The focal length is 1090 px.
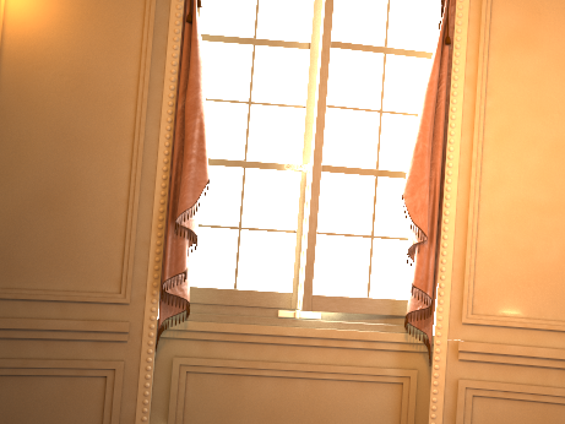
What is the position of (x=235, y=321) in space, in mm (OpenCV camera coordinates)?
(-221, 539, 5485)

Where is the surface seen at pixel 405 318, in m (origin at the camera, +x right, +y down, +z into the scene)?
(0.61, 0.53, 5.45)

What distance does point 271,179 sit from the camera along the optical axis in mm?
5524

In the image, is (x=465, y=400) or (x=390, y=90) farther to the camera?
(x=390, y=90)

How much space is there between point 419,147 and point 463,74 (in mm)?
428

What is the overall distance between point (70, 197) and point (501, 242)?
2.01 m

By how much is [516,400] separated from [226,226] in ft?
5.46

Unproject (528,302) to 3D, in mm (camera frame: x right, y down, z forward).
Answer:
(1158, 430, 5050)

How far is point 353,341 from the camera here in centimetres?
545

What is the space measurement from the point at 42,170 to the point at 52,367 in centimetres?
88

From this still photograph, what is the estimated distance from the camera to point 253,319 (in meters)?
5.48

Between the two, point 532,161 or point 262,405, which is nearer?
point 532,161

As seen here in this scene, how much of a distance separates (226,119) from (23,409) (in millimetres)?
1648

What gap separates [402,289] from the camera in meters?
5.44

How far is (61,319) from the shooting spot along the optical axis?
5.18 m

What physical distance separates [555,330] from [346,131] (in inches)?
56.0

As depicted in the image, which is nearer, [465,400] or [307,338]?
[465,400]

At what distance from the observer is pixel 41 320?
5.12 meters

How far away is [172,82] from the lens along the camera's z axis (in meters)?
5.29

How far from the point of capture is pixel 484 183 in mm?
5154

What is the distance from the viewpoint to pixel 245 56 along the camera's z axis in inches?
219
